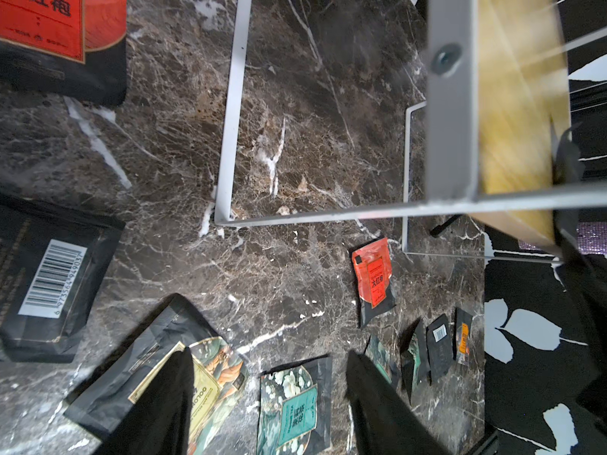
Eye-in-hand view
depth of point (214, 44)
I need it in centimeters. 18.8cm or so.
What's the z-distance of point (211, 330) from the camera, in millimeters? Roughly 178mm from the viewpoint.
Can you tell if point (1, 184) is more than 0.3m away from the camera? no
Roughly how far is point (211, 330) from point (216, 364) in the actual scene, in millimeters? roughly 22mm
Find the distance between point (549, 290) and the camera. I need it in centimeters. Around 64.1cm.
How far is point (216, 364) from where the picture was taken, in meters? It's about 0.178m away.
